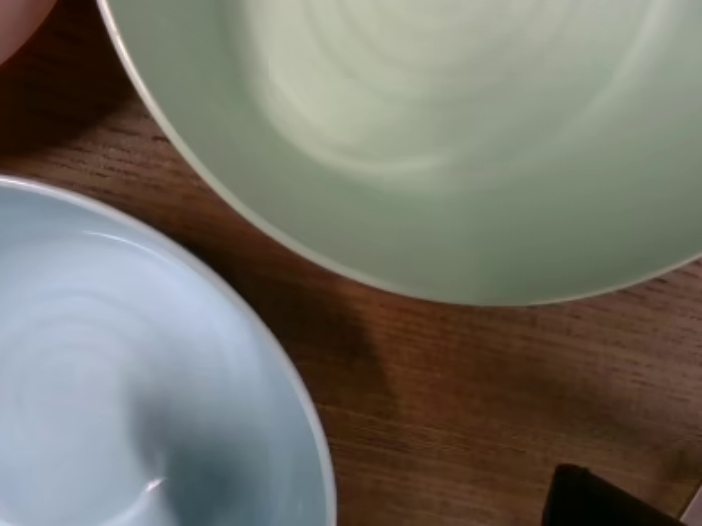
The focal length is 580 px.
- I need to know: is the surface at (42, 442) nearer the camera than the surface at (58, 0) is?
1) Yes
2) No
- 2) No
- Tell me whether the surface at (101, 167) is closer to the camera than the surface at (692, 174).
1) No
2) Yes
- 1) No
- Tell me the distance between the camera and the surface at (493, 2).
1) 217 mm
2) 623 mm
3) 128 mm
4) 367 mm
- 3) 128 mm
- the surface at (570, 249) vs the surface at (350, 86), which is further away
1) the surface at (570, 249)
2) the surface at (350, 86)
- 2) the surface at (350, 86)
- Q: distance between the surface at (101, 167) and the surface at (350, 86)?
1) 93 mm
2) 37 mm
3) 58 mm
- 3) 58 mm
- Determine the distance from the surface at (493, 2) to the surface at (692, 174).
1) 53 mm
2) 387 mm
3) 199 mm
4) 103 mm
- 1) 53 mm
